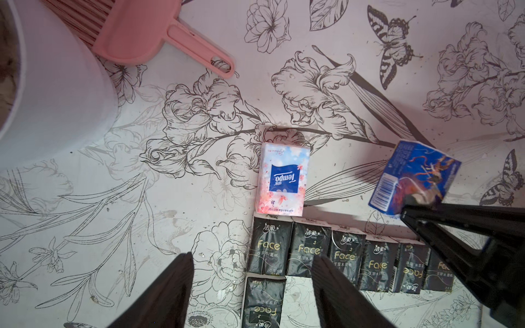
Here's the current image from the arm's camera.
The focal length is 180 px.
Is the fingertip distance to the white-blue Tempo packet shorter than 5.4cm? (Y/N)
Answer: N
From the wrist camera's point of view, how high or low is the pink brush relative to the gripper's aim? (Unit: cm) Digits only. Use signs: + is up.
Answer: 11.2
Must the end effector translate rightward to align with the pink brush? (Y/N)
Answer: N
